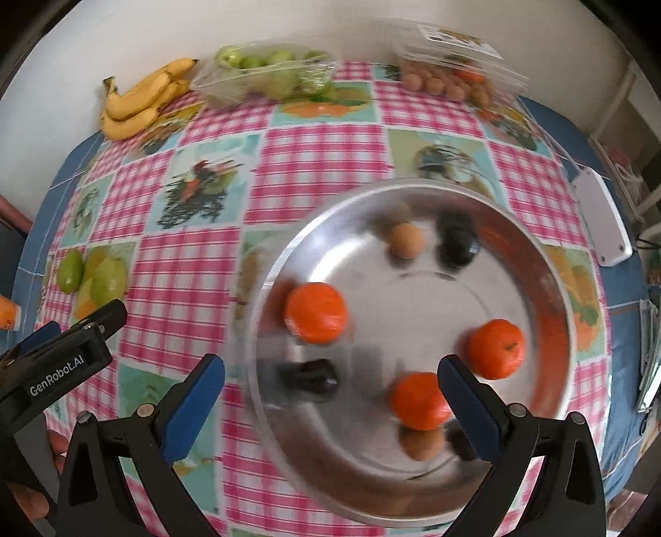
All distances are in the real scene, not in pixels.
The estimated distance from the point at x=237, y=91 to the point at x=219, y=162 is 11 cm.
Of the point at x=309, y=233 and the point at x=454, y=127, the lower depth value goes to the point at x=309, y=233.
The point at x=338, y=243 and the point at x=454, y=127 sit about 21 cm from each other.
The straight-line distance between the point at x=309, y=233 and the point at x=393, y=363 is 10 cm.
From where the picture was taken, the point at x=393, y=363 is about 16 cm away.
Looking through the camera, the point at x=219, y=162 is about 23 cm away.
Depth-wise, of the point at x=429, y=216 and the point at x=237, y=91, the nearer is the point at x=429, y=216.
